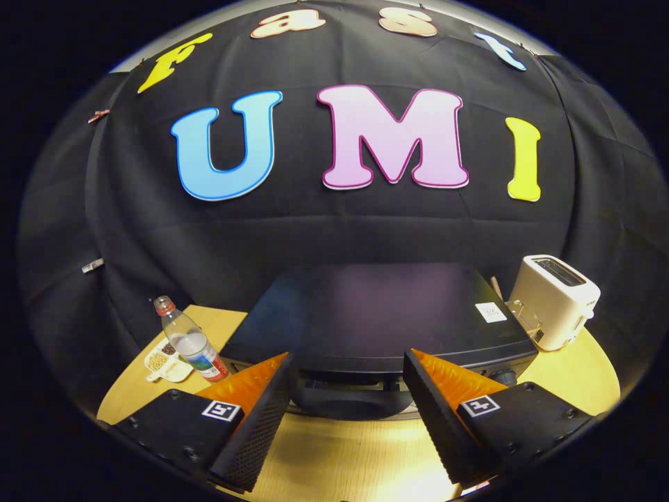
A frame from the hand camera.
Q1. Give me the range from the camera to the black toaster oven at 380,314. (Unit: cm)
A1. around 23.2 cm

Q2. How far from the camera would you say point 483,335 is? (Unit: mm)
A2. around 174 mm

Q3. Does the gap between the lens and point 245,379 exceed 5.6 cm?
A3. yep

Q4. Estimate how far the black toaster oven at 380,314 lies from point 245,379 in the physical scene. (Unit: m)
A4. around 0.166 m

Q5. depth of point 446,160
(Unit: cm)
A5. around 46.0 cm

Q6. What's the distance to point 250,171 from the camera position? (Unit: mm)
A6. around 483 mm

